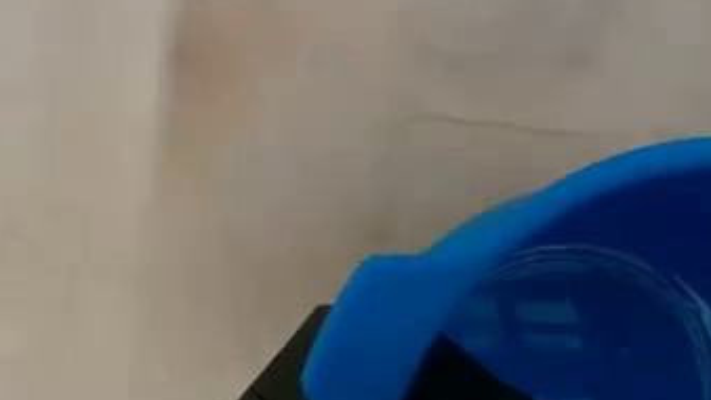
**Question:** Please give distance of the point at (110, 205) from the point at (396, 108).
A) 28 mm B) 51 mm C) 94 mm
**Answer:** B) 51 mm

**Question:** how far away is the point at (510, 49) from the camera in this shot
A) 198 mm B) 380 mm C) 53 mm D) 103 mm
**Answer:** D) 103 mm

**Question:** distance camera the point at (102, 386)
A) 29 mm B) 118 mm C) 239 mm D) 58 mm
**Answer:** B) 118 mm

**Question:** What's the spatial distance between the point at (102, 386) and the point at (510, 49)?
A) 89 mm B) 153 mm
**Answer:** A) 89 mm

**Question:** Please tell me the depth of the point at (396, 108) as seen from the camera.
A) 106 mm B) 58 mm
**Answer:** A) 106 mm

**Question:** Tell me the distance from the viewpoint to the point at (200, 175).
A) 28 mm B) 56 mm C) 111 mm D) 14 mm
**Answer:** C) 111 mm

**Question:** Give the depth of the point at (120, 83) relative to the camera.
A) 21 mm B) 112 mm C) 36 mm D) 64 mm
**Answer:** B) 112 mm

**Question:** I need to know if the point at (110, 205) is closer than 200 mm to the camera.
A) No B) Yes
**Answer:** B) Yes

